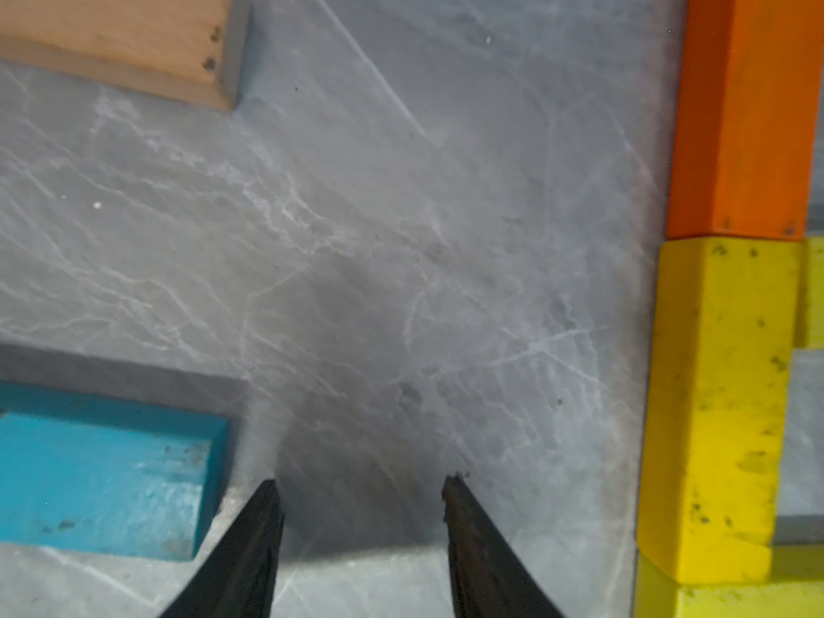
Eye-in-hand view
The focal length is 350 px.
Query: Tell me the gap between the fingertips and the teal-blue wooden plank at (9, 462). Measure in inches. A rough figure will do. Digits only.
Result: 3
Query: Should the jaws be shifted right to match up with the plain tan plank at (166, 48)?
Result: nope
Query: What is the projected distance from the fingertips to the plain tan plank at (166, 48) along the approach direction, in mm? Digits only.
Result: 30
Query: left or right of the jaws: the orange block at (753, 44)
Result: right
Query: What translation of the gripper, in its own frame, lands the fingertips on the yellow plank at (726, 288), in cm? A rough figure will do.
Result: right: 10; up: 5; forward: 2
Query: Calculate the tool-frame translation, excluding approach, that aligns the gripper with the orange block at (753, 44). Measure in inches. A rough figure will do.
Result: right: 4; up: 4
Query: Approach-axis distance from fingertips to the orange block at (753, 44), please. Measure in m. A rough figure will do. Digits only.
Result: 0.05
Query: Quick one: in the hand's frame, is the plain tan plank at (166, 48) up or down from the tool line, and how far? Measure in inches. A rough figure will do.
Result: up: 4
